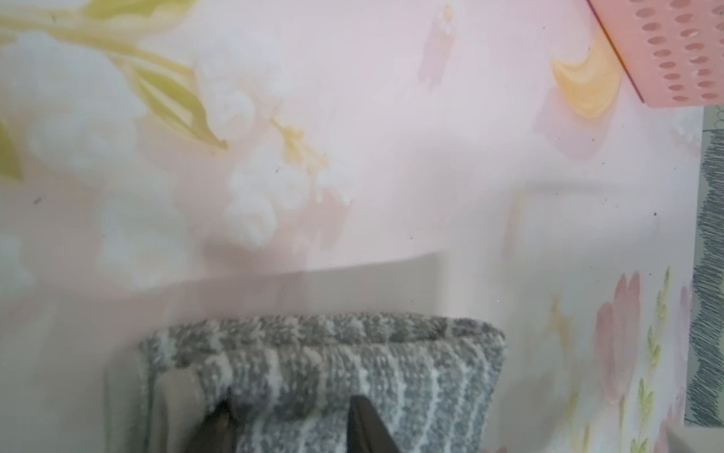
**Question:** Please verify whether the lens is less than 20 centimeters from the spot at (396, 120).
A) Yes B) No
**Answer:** A)

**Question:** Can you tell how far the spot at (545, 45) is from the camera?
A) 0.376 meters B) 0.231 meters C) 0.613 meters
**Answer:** B)

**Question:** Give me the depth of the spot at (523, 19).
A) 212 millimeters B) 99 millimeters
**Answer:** A)

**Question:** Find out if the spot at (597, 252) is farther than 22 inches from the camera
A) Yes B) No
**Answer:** B)

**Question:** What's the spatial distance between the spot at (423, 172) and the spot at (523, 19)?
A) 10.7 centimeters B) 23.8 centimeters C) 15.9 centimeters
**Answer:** A)

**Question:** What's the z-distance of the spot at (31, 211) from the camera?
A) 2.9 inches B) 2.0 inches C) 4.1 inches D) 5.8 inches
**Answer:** A)

